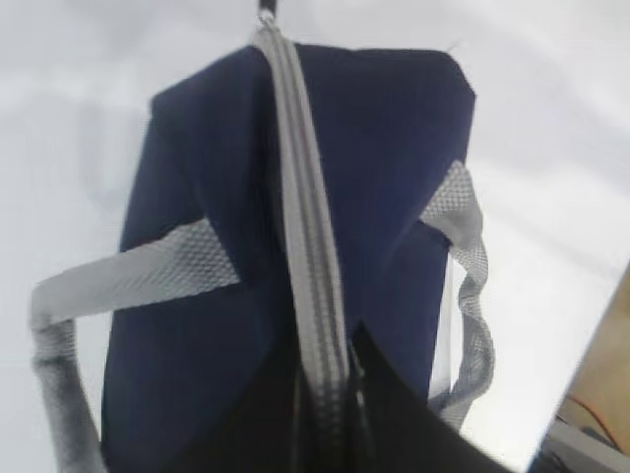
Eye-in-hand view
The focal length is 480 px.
What distance is the zipper at (329, 393) from the camera at? (in cm) Digits only. 9.4
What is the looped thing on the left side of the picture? a grey webbing strap
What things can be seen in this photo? a navy bag with a zipper and grey straps, a white surface, dark gripper parts
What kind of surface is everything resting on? It is resting on a plain white surface.
